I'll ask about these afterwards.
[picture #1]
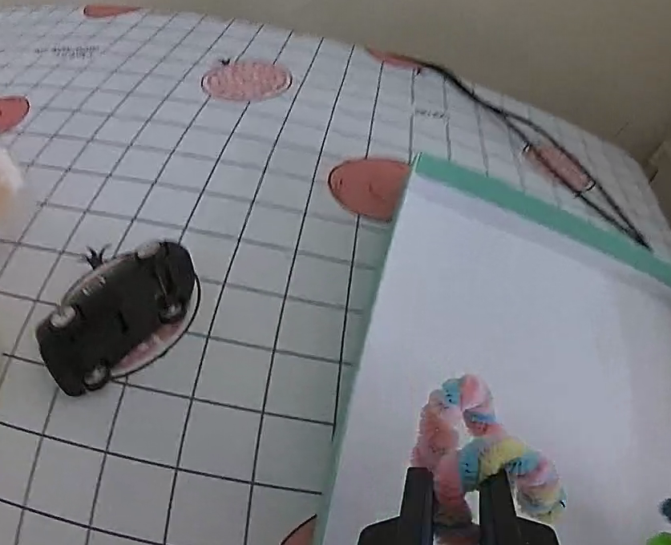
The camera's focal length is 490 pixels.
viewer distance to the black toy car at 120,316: 179 millimeters
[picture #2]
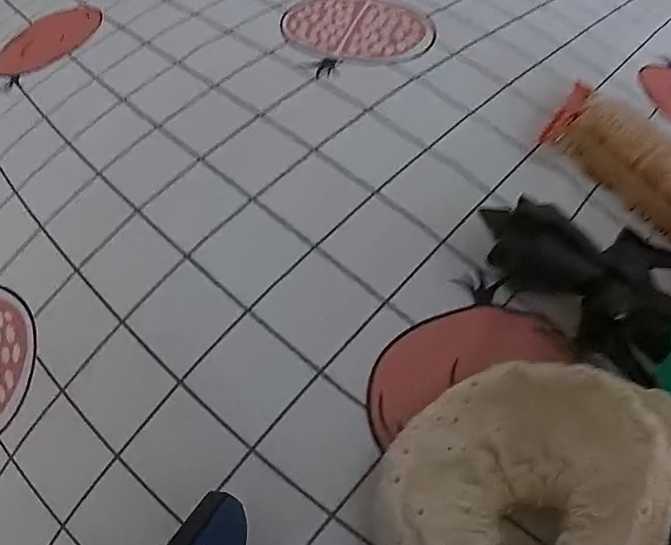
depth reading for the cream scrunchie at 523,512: 114 millimeters
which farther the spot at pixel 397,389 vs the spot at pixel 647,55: the spot at pixel 647,55
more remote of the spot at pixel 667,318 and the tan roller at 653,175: the tan roller at 653,175
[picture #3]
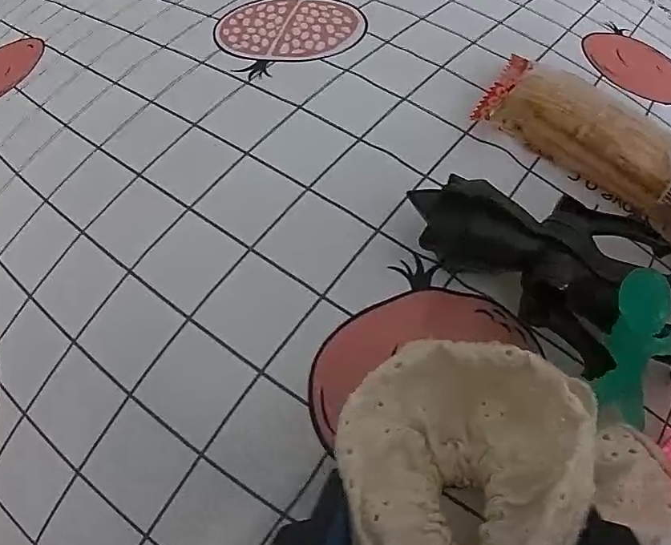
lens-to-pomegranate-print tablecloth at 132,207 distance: 168 millimeters
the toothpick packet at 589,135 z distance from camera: 158 millimeters
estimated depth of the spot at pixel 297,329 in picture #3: 145 millimeters
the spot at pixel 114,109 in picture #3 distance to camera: 193 millimeters
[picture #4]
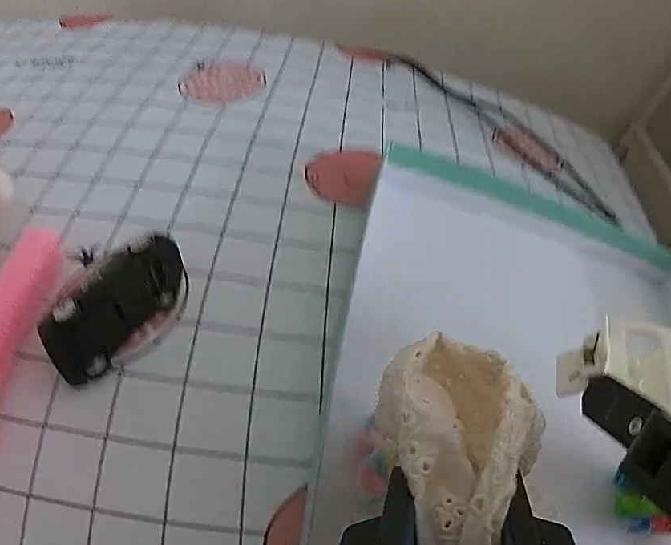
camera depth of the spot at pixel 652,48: 457 millimeters
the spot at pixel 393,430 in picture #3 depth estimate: 114 millimeters
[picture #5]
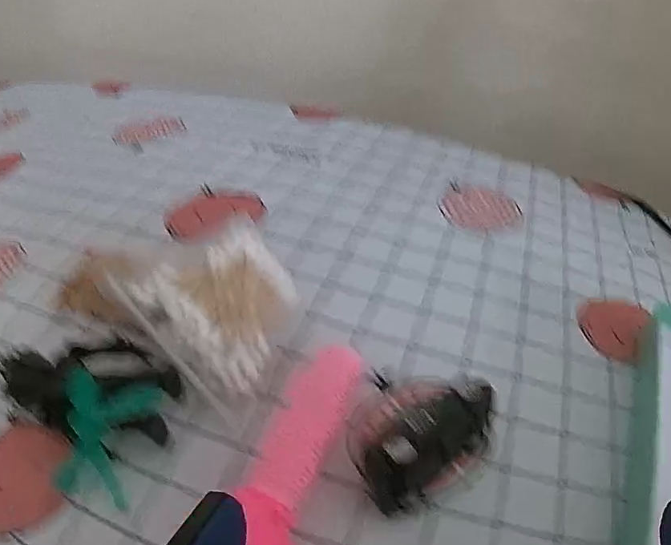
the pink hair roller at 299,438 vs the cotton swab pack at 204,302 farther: the cotton swab pack
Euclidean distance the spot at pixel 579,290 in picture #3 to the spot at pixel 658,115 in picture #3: 146 millimeters
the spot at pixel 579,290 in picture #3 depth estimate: 124 millimeters
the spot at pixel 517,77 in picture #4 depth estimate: 525 millimeters
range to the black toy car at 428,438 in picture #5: 183 millimeters
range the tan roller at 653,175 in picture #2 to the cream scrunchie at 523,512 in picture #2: 130 millimeters
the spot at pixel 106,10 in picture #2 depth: 232 millimeters
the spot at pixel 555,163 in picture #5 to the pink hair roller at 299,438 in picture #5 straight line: 463 millimeters
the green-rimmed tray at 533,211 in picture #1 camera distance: 281 millimeters
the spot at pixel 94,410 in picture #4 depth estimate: 179 millimeters
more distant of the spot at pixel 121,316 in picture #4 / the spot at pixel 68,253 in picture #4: the spot at pixel 68,253 in picture #4
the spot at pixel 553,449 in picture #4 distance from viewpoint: 204 millimeters
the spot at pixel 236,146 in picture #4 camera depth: 308 millimeters
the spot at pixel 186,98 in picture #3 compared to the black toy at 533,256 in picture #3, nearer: the black toy at 533,256 in picture #3
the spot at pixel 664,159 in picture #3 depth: 148 millimeters
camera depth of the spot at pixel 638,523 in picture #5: 159 millimeters
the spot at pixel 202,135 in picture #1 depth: 296 millimeters
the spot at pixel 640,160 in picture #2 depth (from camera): 155 millimeters
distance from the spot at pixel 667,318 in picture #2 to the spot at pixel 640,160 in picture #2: 70 millimeters
